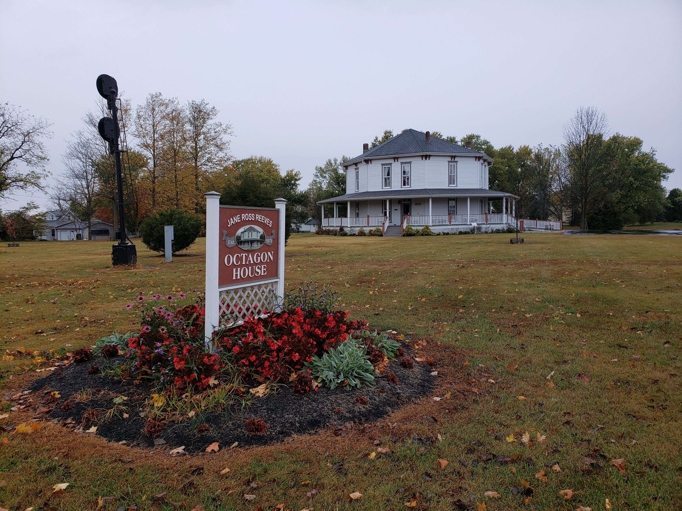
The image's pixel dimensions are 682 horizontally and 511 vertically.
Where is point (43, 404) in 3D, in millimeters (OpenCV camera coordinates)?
(-2931, 1471, 4000)

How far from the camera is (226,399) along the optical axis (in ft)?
12.9

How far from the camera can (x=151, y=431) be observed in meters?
3.44

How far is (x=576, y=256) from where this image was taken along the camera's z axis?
1384 centimetres

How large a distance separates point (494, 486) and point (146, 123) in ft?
141

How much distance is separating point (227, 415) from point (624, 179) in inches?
2211

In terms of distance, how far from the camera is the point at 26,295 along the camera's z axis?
9500mm

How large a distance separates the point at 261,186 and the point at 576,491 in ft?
73.5

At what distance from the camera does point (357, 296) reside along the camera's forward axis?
9109 millimetres

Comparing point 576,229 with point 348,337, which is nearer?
point 348,337

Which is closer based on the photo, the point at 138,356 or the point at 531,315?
the point at 138,356

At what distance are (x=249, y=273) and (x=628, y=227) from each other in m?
53.8

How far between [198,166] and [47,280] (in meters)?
30.1

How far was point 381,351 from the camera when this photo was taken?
16.3 ft

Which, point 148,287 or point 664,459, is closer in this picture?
point 664,459

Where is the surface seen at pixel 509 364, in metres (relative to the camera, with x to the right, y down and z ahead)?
(2.15, 1.39, 5.17)

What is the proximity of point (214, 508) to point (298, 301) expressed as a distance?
10.4ft

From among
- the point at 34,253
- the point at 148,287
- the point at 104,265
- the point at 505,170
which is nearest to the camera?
the point at 148,287

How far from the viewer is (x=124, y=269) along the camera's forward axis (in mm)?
13398

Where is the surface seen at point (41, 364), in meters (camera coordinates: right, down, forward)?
(-3.76, 1.37, 5.08)

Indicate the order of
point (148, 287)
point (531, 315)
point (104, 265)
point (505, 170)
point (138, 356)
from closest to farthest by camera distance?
point (138, 356) < point (531, 315) < point (148, 287) < point (104, 265) < point (505, 170)

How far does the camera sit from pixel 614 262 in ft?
39.8

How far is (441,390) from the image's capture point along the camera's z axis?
452 cm
